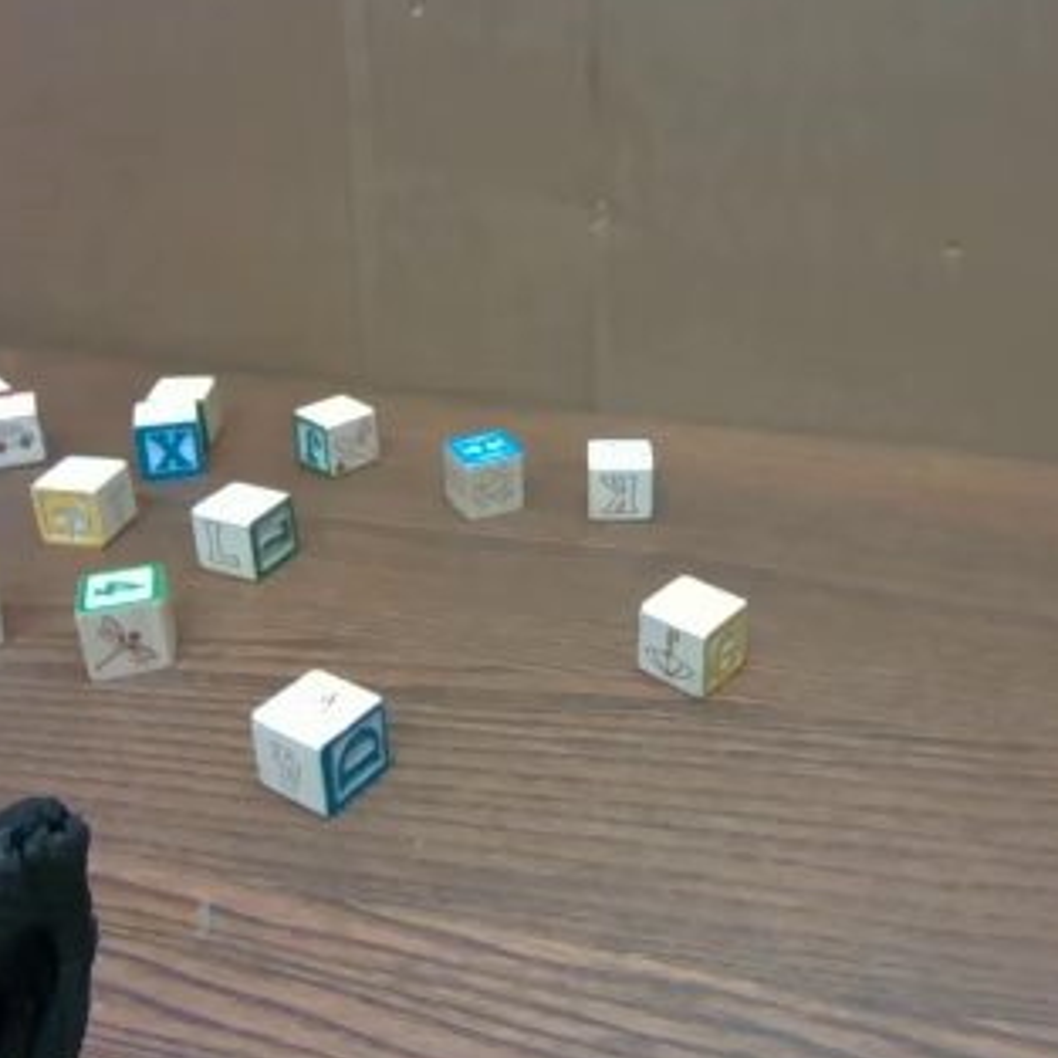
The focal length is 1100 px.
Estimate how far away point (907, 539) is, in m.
0.525
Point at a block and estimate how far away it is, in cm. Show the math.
Location: (319, 731)
Opposite edges: (268, 786), (373, 695)
Span in pixels = √((373 − 268)² + (786 − 695)²) = 139 px
True span ≈ 4.5 cm
Distance = focal length × true span ÷ span in pixels = 1100 × 4.5 ÷ 139 = 35.6 cm
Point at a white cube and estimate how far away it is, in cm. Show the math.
Location: (687, 616)
Opposite edges: (692, 579), (692, 694)
Span in pixels = 694 − 579 = 115 px
True span ≈ 4.3 cm
Distance = focal length × true span ÷ span in pixels = 1100 × 4.3 ÷ 115 = 41.1 cm
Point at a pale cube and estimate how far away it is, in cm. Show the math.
Location: (86, 488)
Opposite edges: (84, 458), (84, 545)
Span in pixels = 545 − 458 = 87 px
True span ≈ 4.0 cm
Distance = focal length × true span ÷ span in pixels = 1100 × 4.0 ÷ 87 = 50.6 cm
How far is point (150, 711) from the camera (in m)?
0.395
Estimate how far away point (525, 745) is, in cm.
38.3
